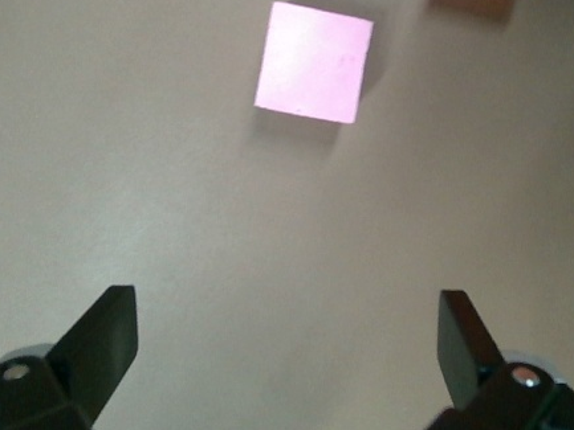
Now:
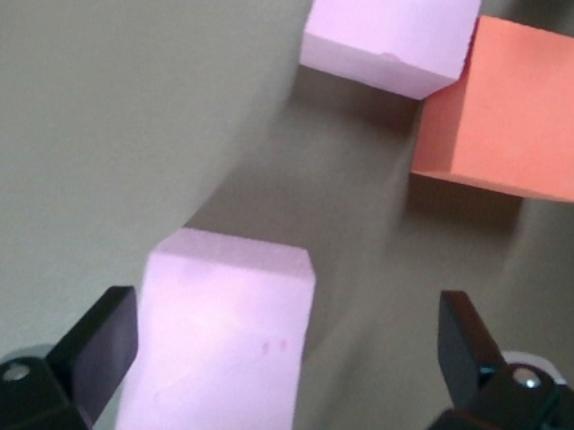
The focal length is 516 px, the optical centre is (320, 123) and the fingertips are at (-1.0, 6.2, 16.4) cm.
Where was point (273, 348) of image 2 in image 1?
[346, 61]
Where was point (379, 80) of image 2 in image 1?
out of view
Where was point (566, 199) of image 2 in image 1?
out of view
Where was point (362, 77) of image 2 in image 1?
out of view
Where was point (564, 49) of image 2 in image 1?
out of view
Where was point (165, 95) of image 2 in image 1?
out of view
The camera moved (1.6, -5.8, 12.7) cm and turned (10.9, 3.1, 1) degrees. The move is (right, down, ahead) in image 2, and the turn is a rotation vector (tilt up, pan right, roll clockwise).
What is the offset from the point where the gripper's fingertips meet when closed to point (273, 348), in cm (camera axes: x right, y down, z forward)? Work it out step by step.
In image 1: (346, 61)
Lens distortion: small
Corrected for the turn = (346, 61) rotated by (-10.9, -3.1, -1) degrees = (318, 159)
Disparity in y = 159 - 348 = -189 px
Pixels from centre = 159 - 123 = 36 px
Depth = (focal length * move down - pixels from centre * move ahead) / disparity = (516 * (-5.8) - 36 * 12.7) / (-189) = (-2992.8 - 457.2) / (-189) = -3450 / (-189) = 18.3 cm
Right of the camera = (x - centre x) * depth / focal length = (273 - 320) * 18.3 / 516 = -1.7 cm
Down from the camera = (y - centre y) * depth / focal length = (348 - 123) * 18.3 / 516 = 8.0 cm
Offset = (right, down, depth) - fingertips = (-1.7, 8.0, 18.3) - (-1.0, 6.2, 16.4) = (-0.7, 1.8, 1.9) cm
Between the fingers? no
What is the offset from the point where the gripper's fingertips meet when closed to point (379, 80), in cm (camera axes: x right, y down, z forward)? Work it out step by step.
In image 1: out of view, so can't triangulate
Depth ~ 23.2 cm
Right of the camera = (x - centre x) * depth / focal length = (379 - 320) * 23.2 / 516 = 2.7 cm
Down from the camera = (y - centre y) * depth / focal length = (80 - 123) * 23.2 / 516 = -1.9 cm
Offset = (right, down, depth) - fingertips = (2.7, -1.9, 23.2) - (-1.0, 6.2, 16.4) = (3.7, -8.1, 6.8) cm
Between the fingers? no
